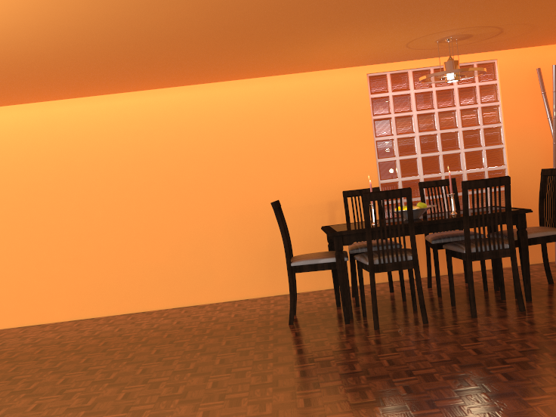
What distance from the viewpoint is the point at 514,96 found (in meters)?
5.46

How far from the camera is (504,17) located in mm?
3872

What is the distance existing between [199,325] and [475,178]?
2571 millimetres

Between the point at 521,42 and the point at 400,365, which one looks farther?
the point at 521,42

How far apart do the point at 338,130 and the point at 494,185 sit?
6.17 ft

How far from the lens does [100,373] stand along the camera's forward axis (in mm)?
3655

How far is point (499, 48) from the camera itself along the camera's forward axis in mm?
4939

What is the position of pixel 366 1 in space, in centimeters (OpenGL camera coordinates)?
(42, 98, -316)

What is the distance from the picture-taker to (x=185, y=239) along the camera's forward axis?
549cm

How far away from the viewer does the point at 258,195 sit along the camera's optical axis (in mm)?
5481

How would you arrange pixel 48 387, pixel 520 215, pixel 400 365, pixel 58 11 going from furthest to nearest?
pixel 520 215
pixel 48 387
pixel 400 365
pixel 58 11

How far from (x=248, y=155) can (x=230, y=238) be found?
0.69 meters

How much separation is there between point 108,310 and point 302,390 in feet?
9.82

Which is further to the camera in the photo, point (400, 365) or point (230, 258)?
point (230, 258)

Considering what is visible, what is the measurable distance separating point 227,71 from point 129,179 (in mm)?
1400

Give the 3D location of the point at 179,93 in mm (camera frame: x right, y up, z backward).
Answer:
(-794, 929, -5451)

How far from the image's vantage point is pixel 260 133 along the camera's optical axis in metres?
5.46

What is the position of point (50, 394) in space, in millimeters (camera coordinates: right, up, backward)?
(-1126, -925, -3353)

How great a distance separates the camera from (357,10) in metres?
3.33

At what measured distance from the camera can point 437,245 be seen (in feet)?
15.1

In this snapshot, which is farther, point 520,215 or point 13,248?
point 13,248

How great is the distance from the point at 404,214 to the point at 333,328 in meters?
0.89

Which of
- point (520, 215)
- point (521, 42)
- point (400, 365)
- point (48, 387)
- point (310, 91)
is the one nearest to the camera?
point (400, 365)
